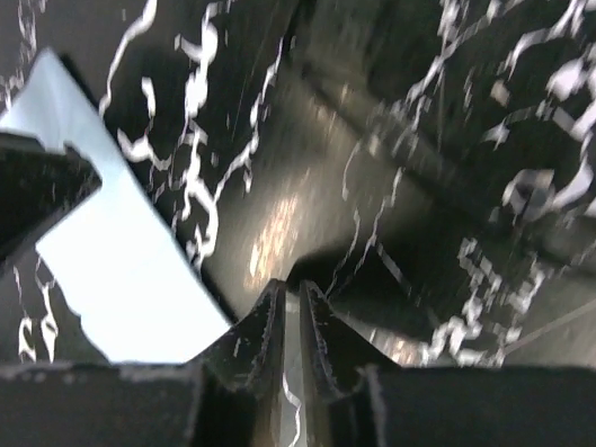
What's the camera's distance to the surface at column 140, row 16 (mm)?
150
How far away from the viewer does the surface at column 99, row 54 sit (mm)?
160
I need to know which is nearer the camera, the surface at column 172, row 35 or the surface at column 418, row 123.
surface at column 418, row 123
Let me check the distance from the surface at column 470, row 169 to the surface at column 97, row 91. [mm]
134
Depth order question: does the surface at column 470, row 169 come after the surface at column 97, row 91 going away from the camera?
No.
